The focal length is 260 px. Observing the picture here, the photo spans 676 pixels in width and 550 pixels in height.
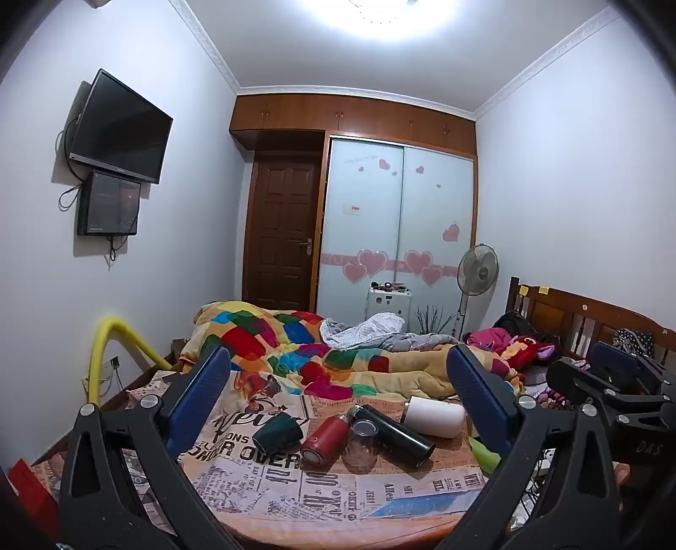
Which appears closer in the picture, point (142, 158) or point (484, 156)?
point (142, 158)

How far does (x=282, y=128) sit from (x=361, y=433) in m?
2.56

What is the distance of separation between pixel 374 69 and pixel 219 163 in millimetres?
1692

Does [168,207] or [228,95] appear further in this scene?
[228,95]

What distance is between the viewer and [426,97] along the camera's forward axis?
205.8 centimetres

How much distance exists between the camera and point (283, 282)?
3.03 meters

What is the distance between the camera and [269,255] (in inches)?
118.13

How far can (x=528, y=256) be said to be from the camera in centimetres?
149.6

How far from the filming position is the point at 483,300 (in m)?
2.12

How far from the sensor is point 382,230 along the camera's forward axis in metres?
2.38

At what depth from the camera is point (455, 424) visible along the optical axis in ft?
1.48

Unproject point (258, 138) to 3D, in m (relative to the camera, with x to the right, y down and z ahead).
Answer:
(-0.875, -1.463, 2.475)

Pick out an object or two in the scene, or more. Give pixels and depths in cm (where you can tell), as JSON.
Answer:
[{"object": "black flask", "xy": [395, 432], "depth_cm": 44.0}, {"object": "colourful patchwork quilt", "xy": [321, 360], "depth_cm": 100.9}, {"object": "wooden headboard", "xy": [583, 317]}, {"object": "newspaper-print cloth", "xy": [330, 491], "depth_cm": 33.9}, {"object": "red bottle", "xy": [324, 440], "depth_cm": 41.4}, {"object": "clear glass cup", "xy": [362, 444]}]

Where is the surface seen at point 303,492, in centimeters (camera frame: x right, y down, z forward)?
(-6.2, 38.3, 33.0)

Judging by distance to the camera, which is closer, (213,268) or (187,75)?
(187,75)

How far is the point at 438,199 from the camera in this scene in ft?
7.64

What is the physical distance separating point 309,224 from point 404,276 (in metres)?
1.25

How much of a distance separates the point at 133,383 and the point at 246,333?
39.74 inches
